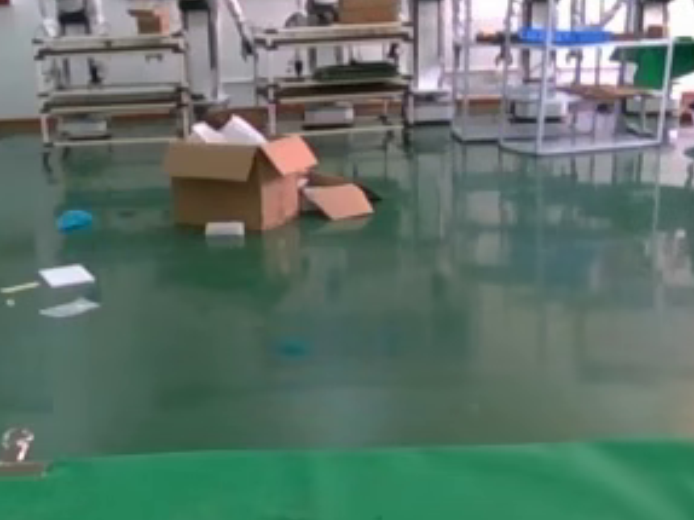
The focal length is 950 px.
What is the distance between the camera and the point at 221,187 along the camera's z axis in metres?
4.39

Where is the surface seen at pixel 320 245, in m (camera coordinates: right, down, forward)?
(-0.138, -0.069, 4.640)

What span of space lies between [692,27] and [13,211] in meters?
5.01

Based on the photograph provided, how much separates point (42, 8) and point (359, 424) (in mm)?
5233

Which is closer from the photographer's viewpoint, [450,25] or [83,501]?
[83,501]

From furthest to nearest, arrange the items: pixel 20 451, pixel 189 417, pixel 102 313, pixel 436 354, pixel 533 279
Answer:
pixel 533 279
pixel 102 313
pixel 436 354
pixel 189 417
pixel 20 451

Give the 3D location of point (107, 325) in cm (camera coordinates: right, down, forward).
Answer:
(-91.5, 24.9, 354.8)

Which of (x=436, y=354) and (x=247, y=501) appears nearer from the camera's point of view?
(x=247, y=501)

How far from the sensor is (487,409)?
9.607ft

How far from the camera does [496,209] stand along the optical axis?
5.33m

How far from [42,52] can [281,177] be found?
2.87 m

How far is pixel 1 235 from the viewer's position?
4.63m

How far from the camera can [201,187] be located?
4437 mm

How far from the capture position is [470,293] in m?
3.99

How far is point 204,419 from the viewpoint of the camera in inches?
110.67

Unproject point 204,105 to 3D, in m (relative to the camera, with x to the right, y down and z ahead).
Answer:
(-1.049, -1.127, 6.898)

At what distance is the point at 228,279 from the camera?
4.13 metres

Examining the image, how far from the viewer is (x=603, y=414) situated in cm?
291.2

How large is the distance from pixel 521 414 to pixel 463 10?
4.94 meters

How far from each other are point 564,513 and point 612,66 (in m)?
6.81

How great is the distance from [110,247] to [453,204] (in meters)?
1.90

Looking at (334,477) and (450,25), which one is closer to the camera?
(334,477)

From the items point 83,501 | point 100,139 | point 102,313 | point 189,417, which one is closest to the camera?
point 83,501
